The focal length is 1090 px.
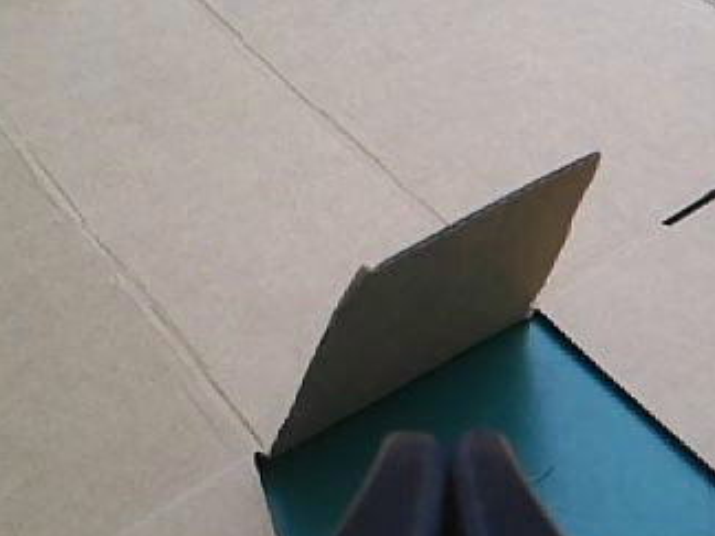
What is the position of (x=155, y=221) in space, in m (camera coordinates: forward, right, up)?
(0.366, -0.066, 0.015)

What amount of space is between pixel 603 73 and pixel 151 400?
216mm

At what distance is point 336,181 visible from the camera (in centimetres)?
37.8

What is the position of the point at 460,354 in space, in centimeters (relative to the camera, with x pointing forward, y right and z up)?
(32.7, 3.1, -2.6)

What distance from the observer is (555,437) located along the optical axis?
1.004ft

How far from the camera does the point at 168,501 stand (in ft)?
0.969

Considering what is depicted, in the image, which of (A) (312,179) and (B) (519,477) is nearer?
(B) (519,477)

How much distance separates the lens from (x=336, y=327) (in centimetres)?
26.4

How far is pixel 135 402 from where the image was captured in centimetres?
31.7

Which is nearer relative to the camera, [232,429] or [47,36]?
[232,429]

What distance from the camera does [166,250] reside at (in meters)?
0.357

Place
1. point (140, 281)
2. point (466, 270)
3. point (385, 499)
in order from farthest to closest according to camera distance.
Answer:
point (140, 281) → point (466, 270) → point (385, 499)

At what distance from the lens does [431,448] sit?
11.4 cm

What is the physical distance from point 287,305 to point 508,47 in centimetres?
15.6

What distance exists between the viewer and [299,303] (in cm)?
34.1

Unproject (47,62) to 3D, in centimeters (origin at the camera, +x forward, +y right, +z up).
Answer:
(42.5, -11.8, 7.9)

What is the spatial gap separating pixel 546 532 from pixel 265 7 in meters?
0.381

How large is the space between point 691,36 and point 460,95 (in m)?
0.103

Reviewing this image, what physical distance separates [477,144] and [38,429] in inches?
6.96

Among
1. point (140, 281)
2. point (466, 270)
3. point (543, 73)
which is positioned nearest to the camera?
point (466, 270)

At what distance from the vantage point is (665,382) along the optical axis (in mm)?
318

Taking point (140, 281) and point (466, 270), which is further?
point (140, 281)

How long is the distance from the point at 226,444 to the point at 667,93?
8.59 inches
